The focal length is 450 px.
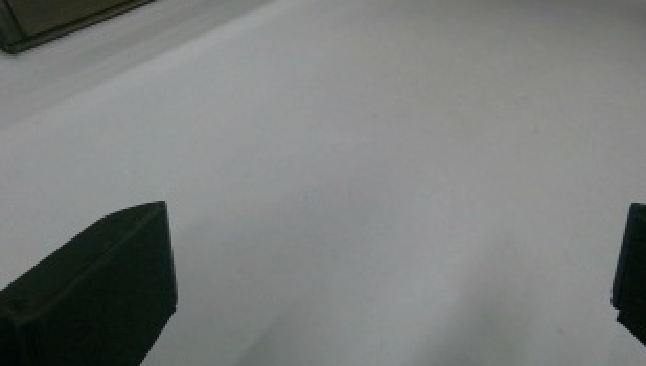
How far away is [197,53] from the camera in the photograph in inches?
8.18

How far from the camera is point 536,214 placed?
0.526 ft

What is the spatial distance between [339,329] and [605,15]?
26.2 centimetres

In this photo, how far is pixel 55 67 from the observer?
0.192 metres

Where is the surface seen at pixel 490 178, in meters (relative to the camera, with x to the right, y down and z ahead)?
(0.065, -0.002, 0.171)

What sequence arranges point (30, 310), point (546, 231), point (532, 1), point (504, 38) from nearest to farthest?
point (30, 310)
point (546, 231)
point (504, 38)
point (532, 1)

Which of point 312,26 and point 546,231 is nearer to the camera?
point 546,231

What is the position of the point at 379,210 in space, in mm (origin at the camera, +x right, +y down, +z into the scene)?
(20, 9, 157)

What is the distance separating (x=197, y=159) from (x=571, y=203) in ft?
0.459

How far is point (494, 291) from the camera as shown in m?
0.139

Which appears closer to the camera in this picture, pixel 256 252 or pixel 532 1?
pixel 256 252

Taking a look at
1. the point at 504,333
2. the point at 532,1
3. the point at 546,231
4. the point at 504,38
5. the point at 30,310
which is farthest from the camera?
the point at 532,1

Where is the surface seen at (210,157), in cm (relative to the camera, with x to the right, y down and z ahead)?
(-4.0, -0.9, 16.7)

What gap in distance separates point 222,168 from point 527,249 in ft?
0.361

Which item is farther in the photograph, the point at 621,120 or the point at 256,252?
the point at 621,120

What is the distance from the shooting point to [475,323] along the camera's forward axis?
13.2cm

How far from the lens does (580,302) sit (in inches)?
5.44

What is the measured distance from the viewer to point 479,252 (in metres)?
0.148

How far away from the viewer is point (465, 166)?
0.571 feet

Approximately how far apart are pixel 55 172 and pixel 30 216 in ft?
0.060

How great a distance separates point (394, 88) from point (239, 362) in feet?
0.435

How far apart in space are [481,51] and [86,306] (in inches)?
8.53

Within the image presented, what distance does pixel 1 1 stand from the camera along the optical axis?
0.178 m
